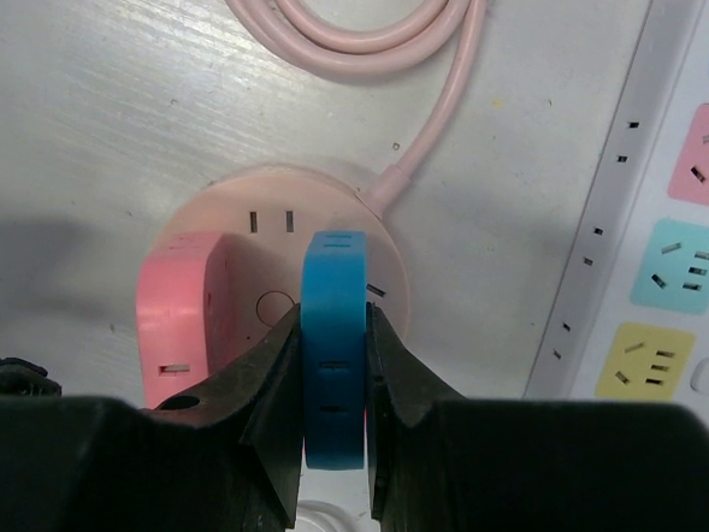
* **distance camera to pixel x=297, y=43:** 0.17 metres.
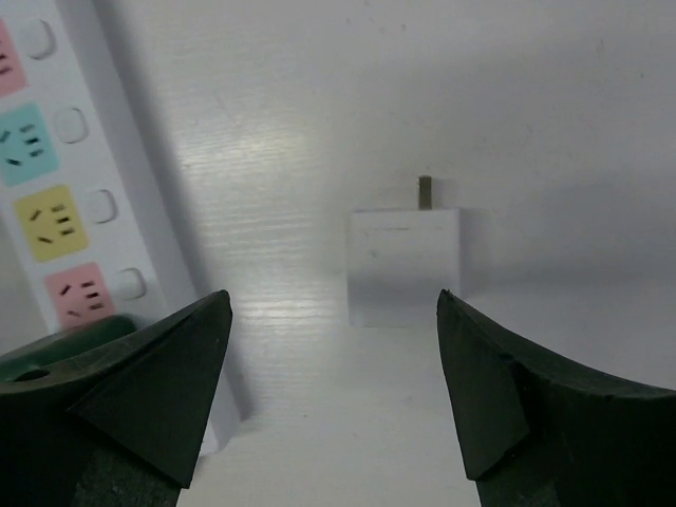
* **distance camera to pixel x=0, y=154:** 0.21 metres.
